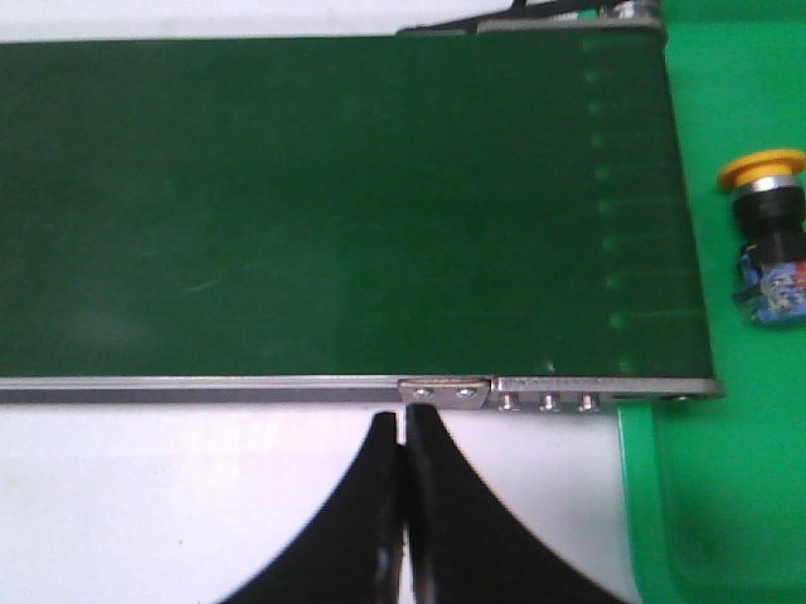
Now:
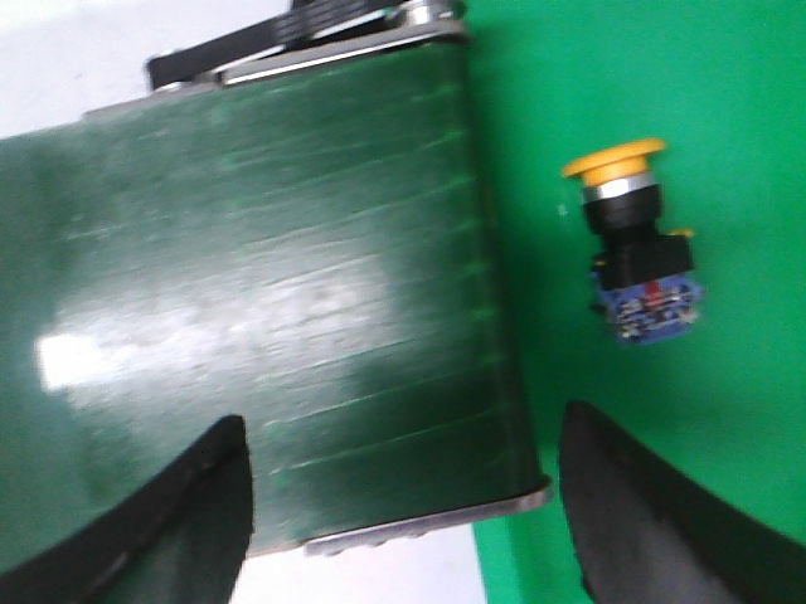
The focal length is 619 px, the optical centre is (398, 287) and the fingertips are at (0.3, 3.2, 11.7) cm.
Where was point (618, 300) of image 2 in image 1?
[771, 274]
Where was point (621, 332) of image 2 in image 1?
[773, 303]
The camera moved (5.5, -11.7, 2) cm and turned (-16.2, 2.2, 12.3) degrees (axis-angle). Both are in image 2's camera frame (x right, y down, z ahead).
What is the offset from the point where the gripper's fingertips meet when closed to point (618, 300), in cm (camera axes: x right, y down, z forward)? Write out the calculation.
In image 1: (771, 274)
Lens distortion: small
With the camera's turn undone = (771, 274) rotated by (16.2, -2.2, -12.3) degrees = (732, 14)
Disparity in y = 14 - 300 = -286 px
Pixels from centre = 14 - 287 = -273 px
Depth = (focal length * move down - pixels from centre * move ahead) / disparity = (619 * (-11.7) - (-273) * 2) / (-286) = (-7242.3 - (-546)) / (-286) = -6696.3 / (-286) = 23.4 cm
Right of the camera = (x - centre x) * depth / focal length = (618 - 398) * 23.4 / 619 = 8.3 cm
Down from the camera = (y - centre y) * depth / focal length = (300 - 287) * 23.4 / 619 = 0.5 cm
From the fingertips = (right, down, depth) - fingertips = (8.3, 0.5, 23.4) - (0.3, 3.2, 11.7) = (8.0, -2.7, 11.7) cm
Would closing now pinch that exact spot? no
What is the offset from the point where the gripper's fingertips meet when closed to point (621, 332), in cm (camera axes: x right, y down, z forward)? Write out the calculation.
In image 1: (773, 303)
Lens distortion: small
With the camera's turn undone = (773, 303) rotated by (16.2, -2.2, -12.3) degrees = (735, 46)
Disparity in y = 46 - 332 = -286 px
Pixels from centre = 46 - 287 = -241 px
Depth = (focal length * move down - pixels from centre * move ahead) / disparity = (619 * (-11.7) - (-241) * 2) / (-286) = (-7242.3 - (-482)) / (-286) = -6760.3 / (-286) = 23.6 cm
Right of the camera = (x - centre x) * depth / focal length = (621 - 398) * 23.6 / 619 = 8.5 cm
Down from the camera = (y - centre y) * depth / focal length = (332 - 287) * 23.6 / 619 = 1.7 cm
From the fingertips = (right, down, depth) - fingertips = (8.5, 1.7, 23.6) - (0.3, 3.2, 11.7) = (8.2, -1.5, 11.9) cm
Would closing now pinch that exact spot? no
